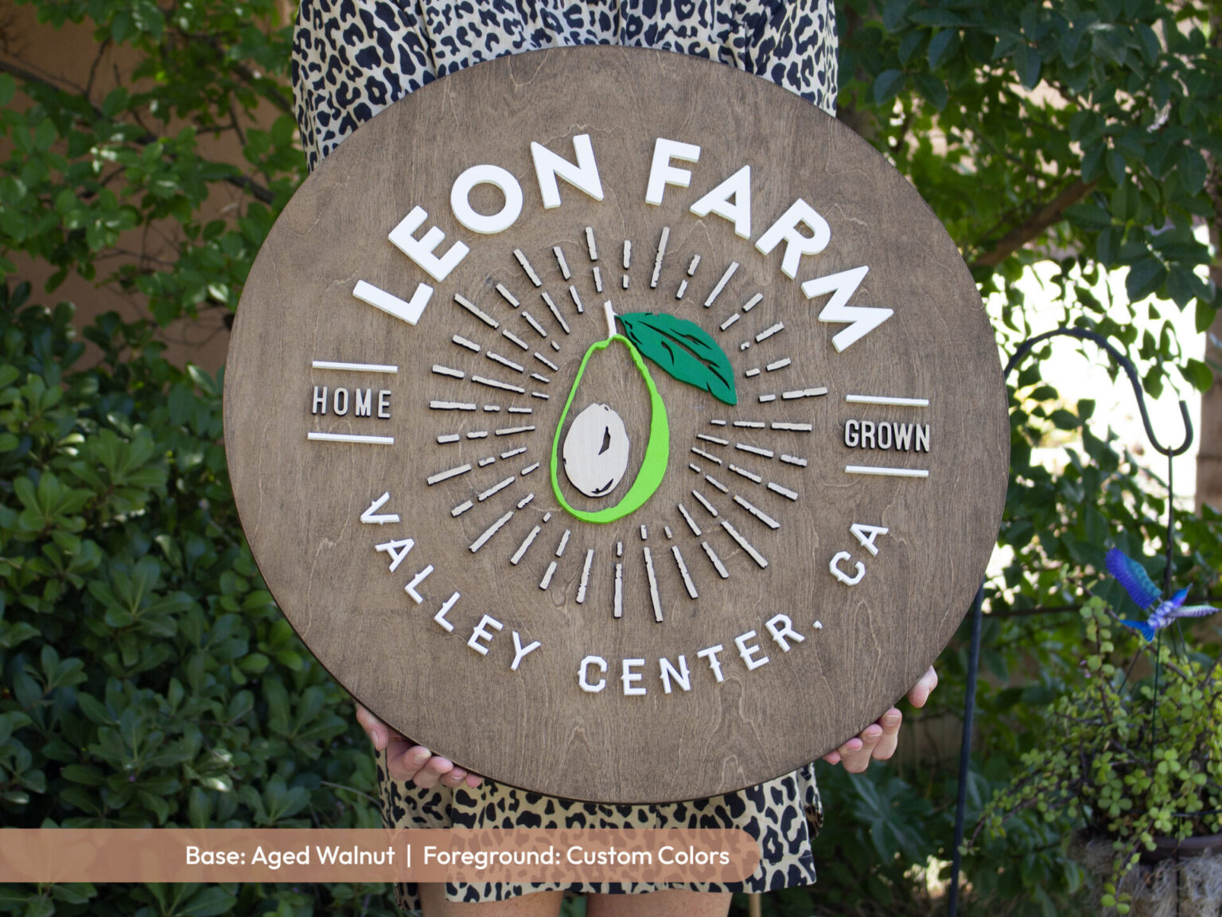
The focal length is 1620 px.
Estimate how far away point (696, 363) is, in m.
1.266
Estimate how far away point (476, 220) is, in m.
1.266
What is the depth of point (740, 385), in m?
1.266
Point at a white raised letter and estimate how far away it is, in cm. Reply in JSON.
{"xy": [842, 306], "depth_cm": 127.8}
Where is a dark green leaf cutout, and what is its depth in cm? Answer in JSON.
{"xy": [682, 351], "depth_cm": 126.6}
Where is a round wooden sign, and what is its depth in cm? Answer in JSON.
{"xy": [616, 426], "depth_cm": 126.4}
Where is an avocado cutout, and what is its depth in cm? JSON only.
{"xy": [674, 360], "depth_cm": 126.5}
